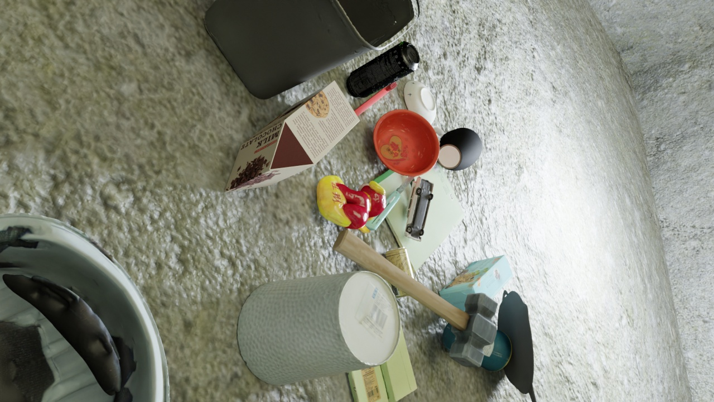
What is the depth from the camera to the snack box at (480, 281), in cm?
100.2
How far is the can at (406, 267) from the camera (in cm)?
86.2
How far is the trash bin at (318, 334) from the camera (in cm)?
61.8
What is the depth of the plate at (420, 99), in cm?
108.5
